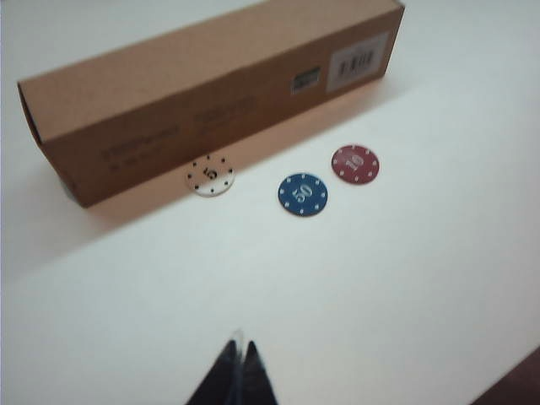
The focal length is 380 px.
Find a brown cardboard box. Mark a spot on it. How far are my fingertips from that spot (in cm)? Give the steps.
Where the fingertips would meet: at (239, 357), depth ≈ 9.5 cm
Brown cardboard box: at (203, 80), depth ≈ 26.1 cm
Forward = object depth - fingertip depth = 26.1 - 9.5 = 16.6 cm
Right of the fingertips ≈ -4.1 cm
Down from the fingertips ≈ -12.2 cm
Distance = sqrt(forward^2 + right^2 + down^2) = sqrt(16.6^2 + (-4.1)^2 + (-12.2)^2) = 21.0 cm
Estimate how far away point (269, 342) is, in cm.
23.6
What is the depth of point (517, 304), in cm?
25.5
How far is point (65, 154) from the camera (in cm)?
24.0
